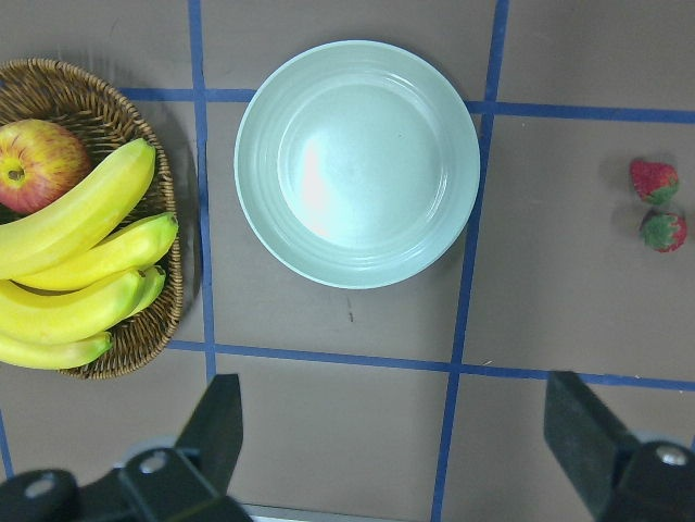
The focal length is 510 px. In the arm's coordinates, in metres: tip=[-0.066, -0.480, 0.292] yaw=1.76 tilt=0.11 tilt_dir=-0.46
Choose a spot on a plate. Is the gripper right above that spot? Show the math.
Plate: at (358, 152)
Where the gripper would land: (399, 208)
Offset right in the image ≈ -0.034 m
Offset up in the image ≈ 0.046 m
Image right, in the arm's axes = (cos(yaw), sin(yaw)) = (cos(1.76), sin(1.76)) = (-0.188, 0.982)
Image up, in the arm's axes = (-sin(yaw), cos(yaw)) = (-0.982, -0.188)
Move = offset right * image right + offset up * image up = -0.034 * (-0.188, 0.982) + 0.046 * (-0.982, -0.188) = (-0.039, -0.042) m
New position = tip + move = (-0.066, -0.480) + (-0.039, -0.042) = (-0.105, -0.522) m
Distance to move = sqrt((-0.039)^2 + (-0.042)^2) = 0.057 m
Lined up (within 0.02 m)? 0.057 >= 0.02, so no
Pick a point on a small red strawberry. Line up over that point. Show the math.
Small red strawberry: at (655, 179)
Where the gripper would land: (399, 208)
Offset right in the image ≈ 0.195 m
Offset up in the image ≈ 0.025 m
Image right, in the arm's axes = (cos(yaw), sin(yaw)) = (cos(1.76), sin(1.76)) = (-0.188, 0.982)
Image up, in the arm's axes = (-sin(yaw), cos(yaw)) = (-0.982, -0.188)
Move = offset right * image right + offset up * image up = 0.195 * (-0.188, 0.982) + 0.025 * (-0.982, -0.188) = (-0.061, 0.187) m
New position = tip + move = (-0.066, -0.480) + (-0.061, 0.187) = (-0.127, -0.293) m
Distance to move = sqrt((-0.061)^2 + 0.187^2) = 0.197 m
Lined up before moving (within 0.02 m)? 0.197 >= 0.02, so no
